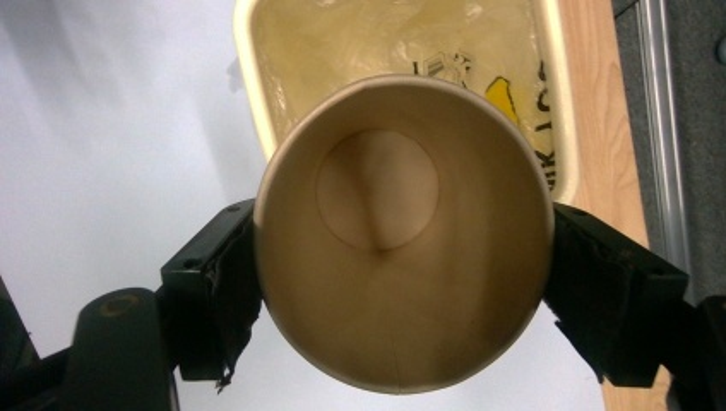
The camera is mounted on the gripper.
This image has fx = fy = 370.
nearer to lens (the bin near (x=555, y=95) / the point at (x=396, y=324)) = the point at (x=396, y=324)
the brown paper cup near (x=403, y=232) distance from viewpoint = 17 cm
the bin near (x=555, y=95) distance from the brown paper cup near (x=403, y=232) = 11 cm
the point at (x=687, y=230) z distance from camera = 110 cm
